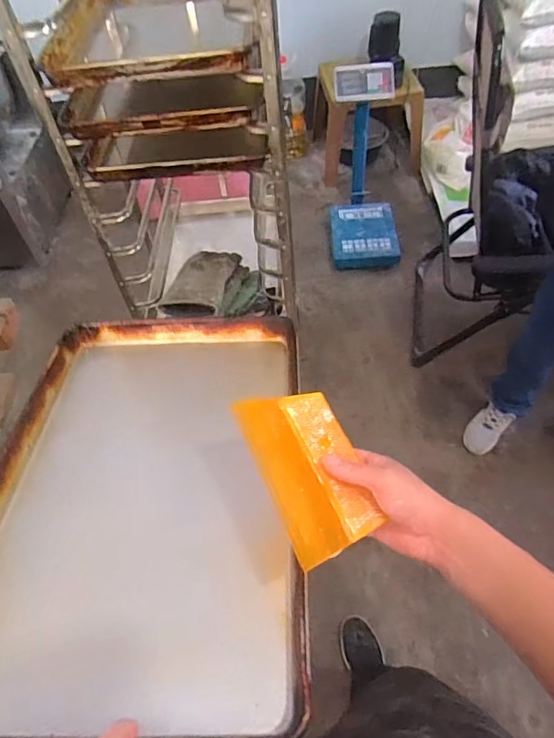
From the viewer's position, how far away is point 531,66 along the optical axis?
86.55 inches

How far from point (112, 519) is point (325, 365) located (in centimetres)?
143.6

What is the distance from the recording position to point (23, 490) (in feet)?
2.180

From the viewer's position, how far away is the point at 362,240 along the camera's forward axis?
2279mm

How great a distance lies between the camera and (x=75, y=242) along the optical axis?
8.678 feet

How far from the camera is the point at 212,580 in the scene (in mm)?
594

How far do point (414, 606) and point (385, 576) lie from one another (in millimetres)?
111

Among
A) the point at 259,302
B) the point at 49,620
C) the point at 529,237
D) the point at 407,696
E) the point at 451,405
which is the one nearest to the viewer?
the point at 49,620

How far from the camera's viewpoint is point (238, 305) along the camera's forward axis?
1.380m

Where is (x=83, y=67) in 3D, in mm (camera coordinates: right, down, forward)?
(-345, -537, 876)

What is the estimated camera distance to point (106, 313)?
2.446 metres

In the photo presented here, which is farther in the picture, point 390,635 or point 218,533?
point 390,635

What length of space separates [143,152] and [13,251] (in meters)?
1.438

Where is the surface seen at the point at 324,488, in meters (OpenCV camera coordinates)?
(0.049, 0.123, 0.504)

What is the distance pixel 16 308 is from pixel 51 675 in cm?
216.2

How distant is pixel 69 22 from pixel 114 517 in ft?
3.110

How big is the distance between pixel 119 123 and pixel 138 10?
23.87 inches

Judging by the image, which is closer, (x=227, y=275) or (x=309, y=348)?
(x=227, y=275)

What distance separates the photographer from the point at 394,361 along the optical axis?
6.535 feet

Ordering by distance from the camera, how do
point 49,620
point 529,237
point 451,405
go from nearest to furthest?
point 49,620 < point 529,237 < point 451,405

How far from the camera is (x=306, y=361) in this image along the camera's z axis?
202.8cm

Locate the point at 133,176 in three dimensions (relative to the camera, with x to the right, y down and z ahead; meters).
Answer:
(-0.304, -0.410, 1.043)

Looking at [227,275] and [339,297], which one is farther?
[339,297]
